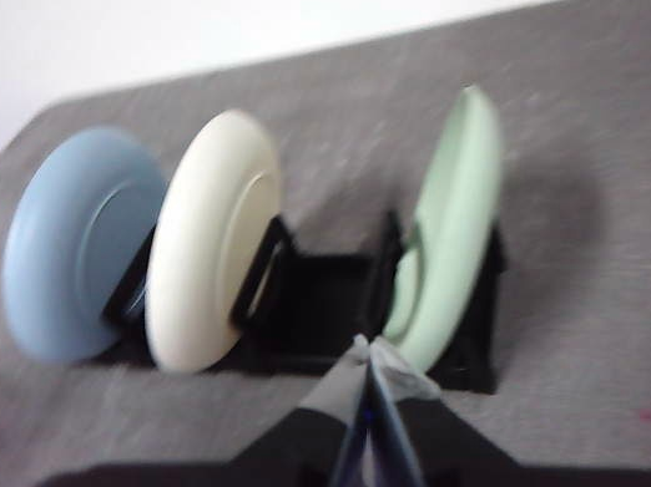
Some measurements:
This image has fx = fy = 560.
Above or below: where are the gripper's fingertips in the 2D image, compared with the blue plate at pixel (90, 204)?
Below.
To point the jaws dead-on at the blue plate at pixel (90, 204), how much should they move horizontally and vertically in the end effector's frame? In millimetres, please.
Left: 205 mm and down: 48 mm.
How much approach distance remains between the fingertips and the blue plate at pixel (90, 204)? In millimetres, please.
283 mm.
